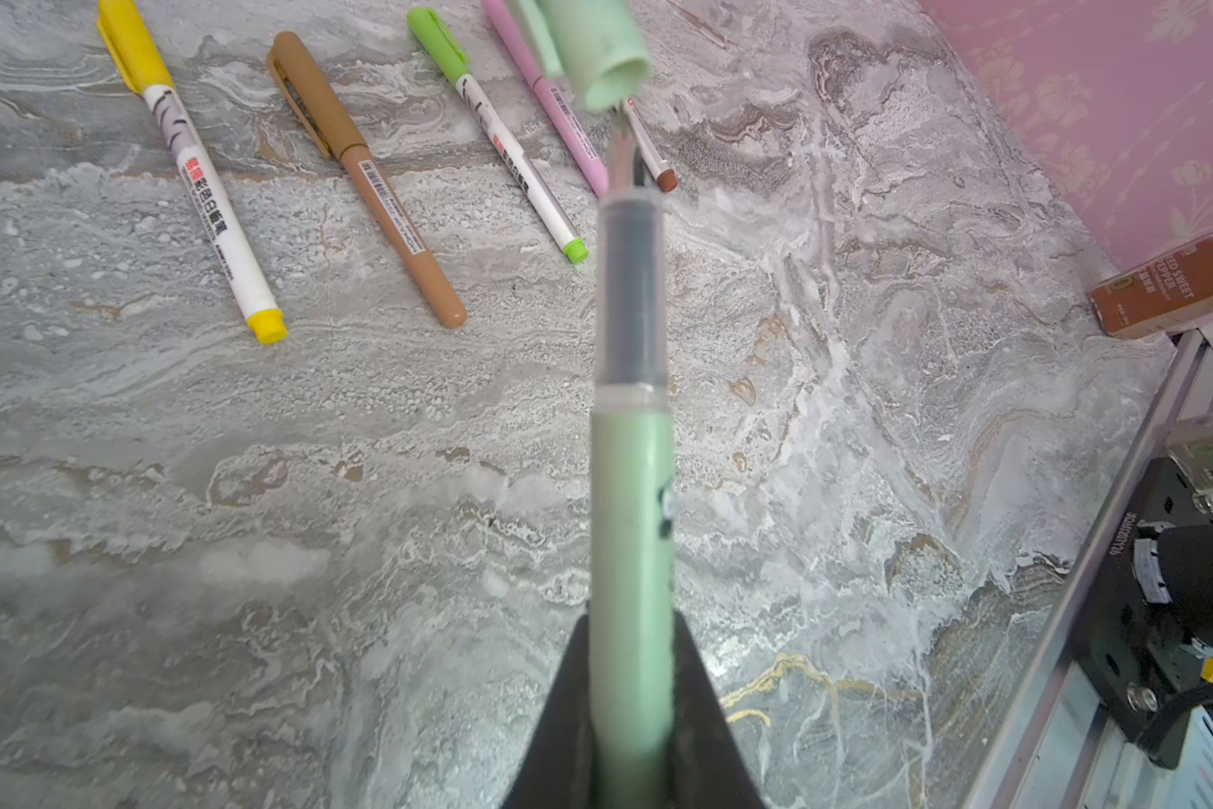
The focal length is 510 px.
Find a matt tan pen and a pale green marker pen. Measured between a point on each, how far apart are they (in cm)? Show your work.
Matt tan pen: at (307, 92), depth ≈ 21.0 cm
Pale green marker pen: at (631, 614), depth ≈ 6.4 cm
Gap in the image plane ≈ 18.5 cm
Depth gap = 21.0 - 6.4 = 14.6 cm
Total distance = sqrt(gap in the image plane^2 + depth gap^2) = sqrt(18.5^2 + 14.6^2) = 23.6 cm
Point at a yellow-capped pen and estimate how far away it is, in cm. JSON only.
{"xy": [120, 22], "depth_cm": 19.0}
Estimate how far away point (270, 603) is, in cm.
15.5
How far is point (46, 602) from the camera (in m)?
0.14
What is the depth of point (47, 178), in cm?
17.3
